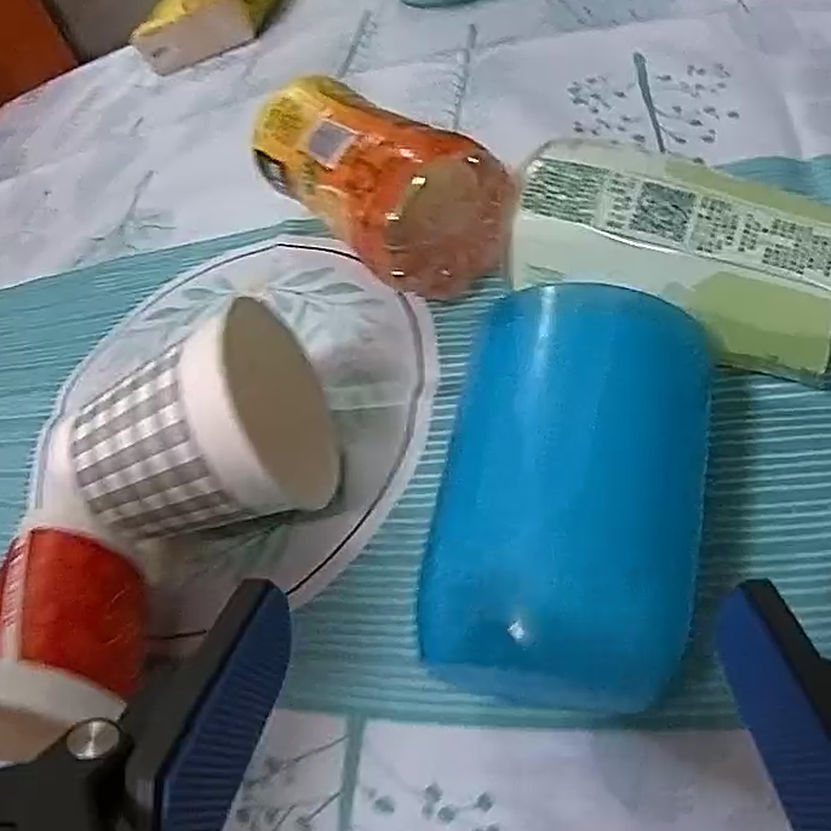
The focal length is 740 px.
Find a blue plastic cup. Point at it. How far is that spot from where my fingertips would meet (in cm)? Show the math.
Where the fingertips would meet: at (511, 598), depth ≈ 12.9 cm
Blue plastic cup: at (560, 567), depth ≈ 16.0 cm
Forward = object depth - fingertip depth = 16.0 - 12.9 = 3.1 cm
Right of the fingertips ≈ 1.1 cm
Down from the fingertips ≈ 0.2 cm
Total distance = √(forward² + right² + down²) = √(3.1² + 1.1² + 0.2²) = 3.3 cm
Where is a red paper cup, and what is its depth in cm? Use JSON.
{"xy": [55, 649], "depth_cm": 17.6}
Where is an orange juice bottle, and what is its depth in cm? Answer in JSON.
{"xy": [412, 195], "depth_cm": 25.0}
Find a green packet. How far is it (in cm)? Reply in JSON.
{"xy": [755, 262], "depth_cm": 19.7}
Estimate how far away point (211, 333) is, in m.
0.21
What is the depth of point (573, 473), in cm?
17.0
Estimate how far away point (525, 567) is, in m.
0.16
